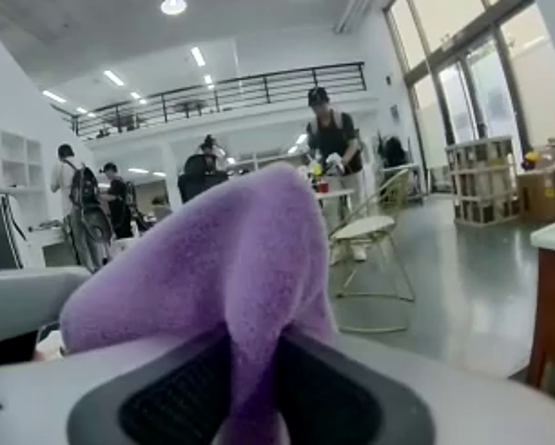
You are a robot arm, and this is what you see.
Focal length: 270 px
Input: In terms of distance from the camera, by what margin does pixel (367, 24) exceed pixel (459, 349) (feet)?
Output: ~14.6 feet
Input: Which one is deeper in the image, pixel (155, 9) or pixel (354, 57)?
Output: Pixel (354, 57)
Input: how far between pixel (155, 9) and pixel (459, 349)
Give it in feet.
Output: ~25.2 feet
Input: Does pixel (448, 255) fall at a range of less than 10 feet from the camera? True or false?
Output: True
Input: Where along the depth axis is pixel (136, 9), counting from the camera (feet)?
Output: ~16.0 feet
